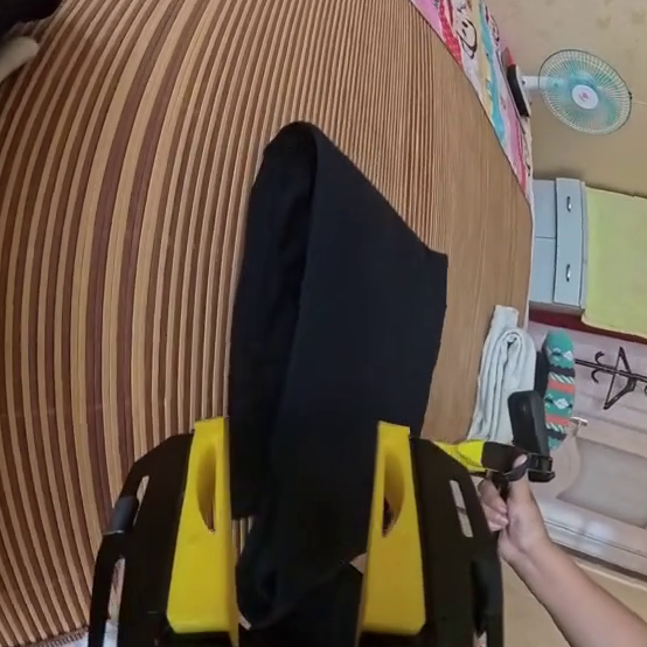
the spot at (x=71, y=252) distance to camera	13.2 centimeters
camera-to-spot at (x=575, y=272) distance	160.9 centimeters
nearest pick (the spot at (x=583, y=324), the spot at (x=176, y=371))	The spot at (x=176, y=371)
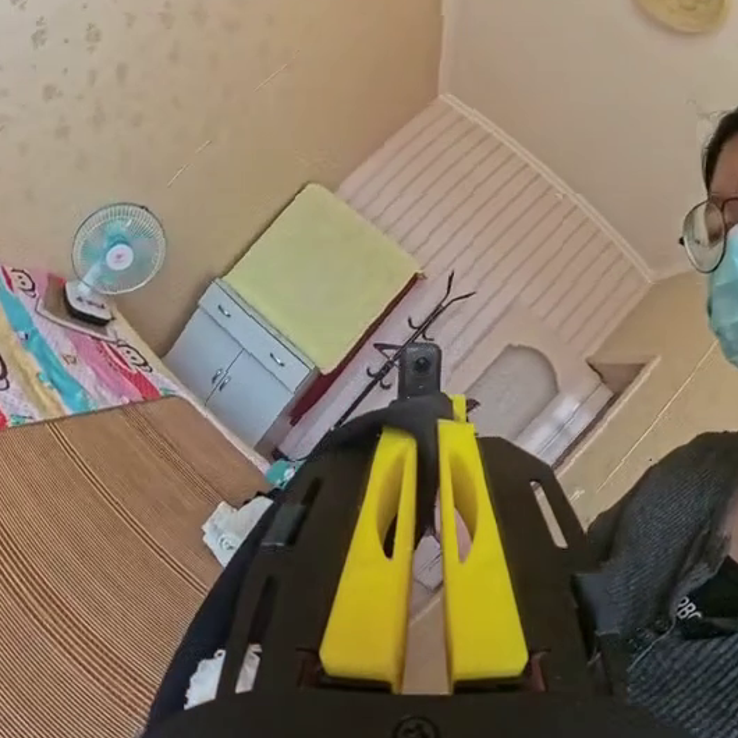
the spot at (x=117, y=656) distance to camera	47.4 centimeters
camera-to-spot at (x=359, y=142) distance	229.4 centimeters
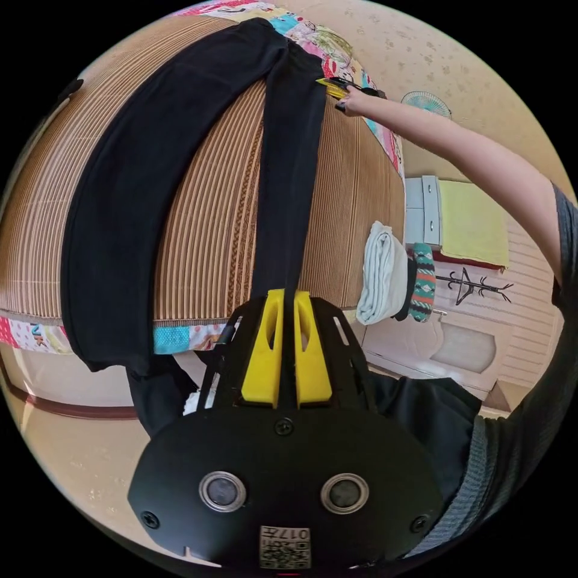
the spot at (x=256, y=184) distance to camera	24.0 centimeters
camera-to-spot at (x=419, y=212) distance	132.9 centimeters
